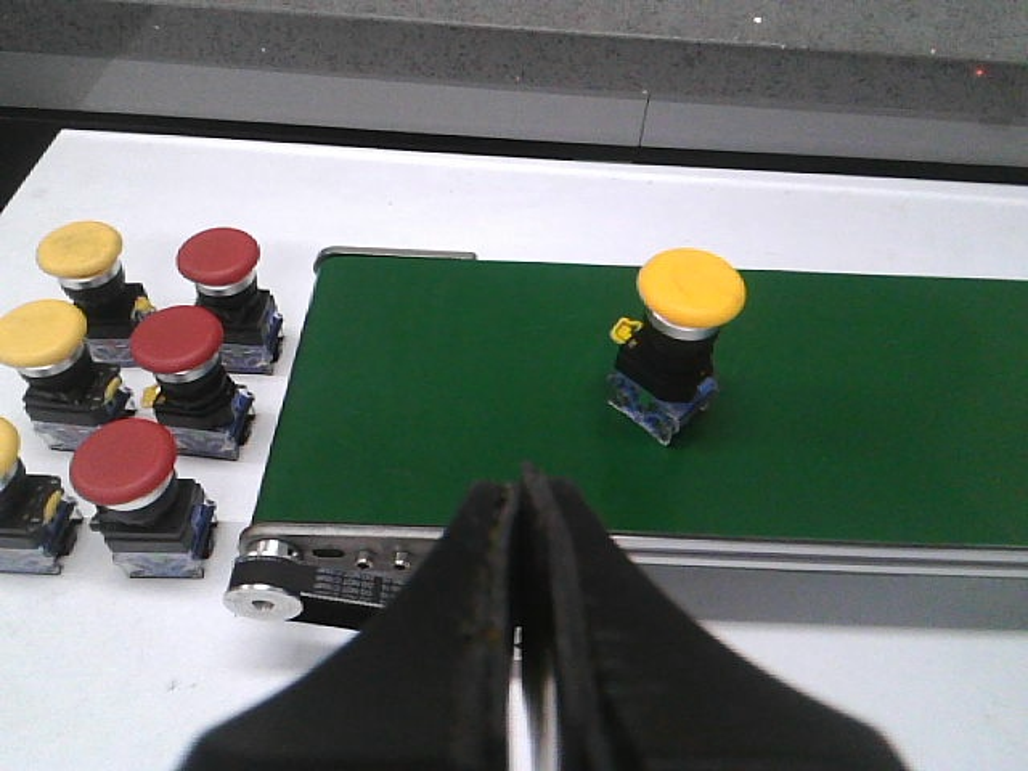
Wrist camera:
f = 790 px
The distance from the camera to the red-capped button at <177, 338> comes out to 13.4 inches.
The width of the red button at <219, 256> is 1.4 inches.
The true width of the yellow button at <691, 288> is 1.4 inches.
